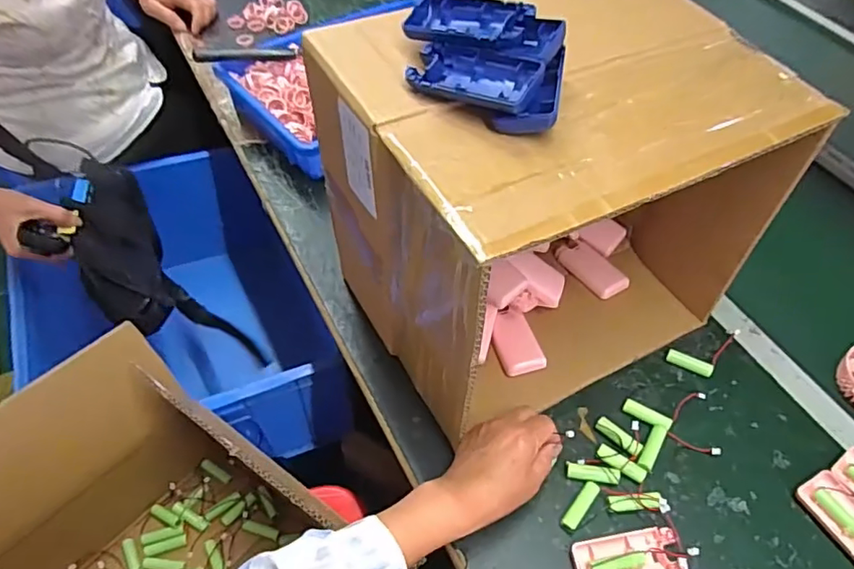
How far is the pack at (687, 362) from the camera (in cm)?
61.9
